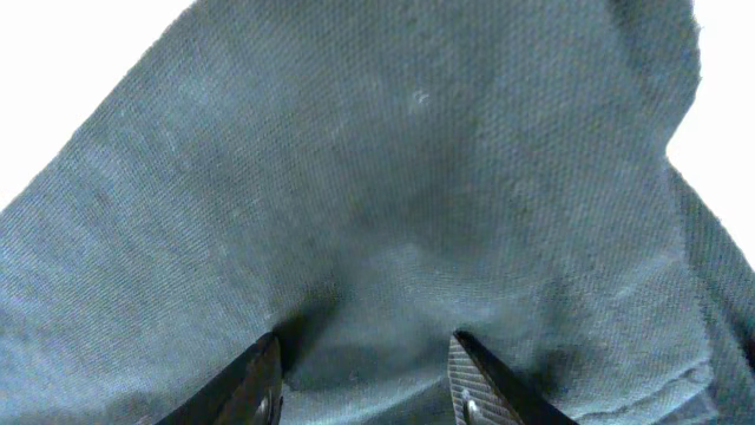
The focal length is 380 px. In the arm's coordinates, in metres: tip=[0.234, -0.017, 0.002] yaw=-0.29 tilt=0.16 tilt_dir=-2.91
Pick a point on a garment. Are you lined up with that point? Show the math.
Garment: pixel (366, 176)
Where the gripper would land: (375, 340)
Gap right in the image ~ -0.002 m
Gap up in the image ~ 0.045 m
Image right, in the arm's axes = (cos(yaw), sin(yaw)) = (cos(-0.29), sin(-0.29)) = (0.958, -0.286)
Image up, in the arm's axes = (-sin(yaw), cos(yaw)) = (0.286, 0.958)
Move = gap right * image right + gap up * image up = -0.002 * (0.958, -0.286) + 0.045 * (0.286, 0.958) = (0.011, 0.044) m
Target = tip + move = (0.234, -0.017) + (0.011, 0.044) = (0.245, 0.027) m
Length of the move = sqrt(0.011**2 + 0.044**2) = 0.045 m
Lined up (within 0.02 m)? 0.045 >= 0.02, so no
